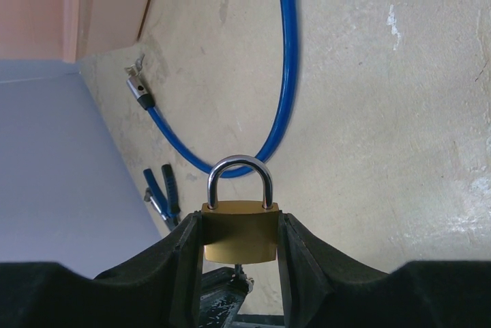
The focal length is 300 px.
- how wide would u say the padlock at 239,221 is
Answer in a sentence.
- To fit around the padlock at 239,221, the fingers should spread 36 millimetres.
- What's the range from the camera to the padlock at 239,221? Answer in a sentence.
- Measured from the camera, the padlock at 239,221 is 137 millimetres away.
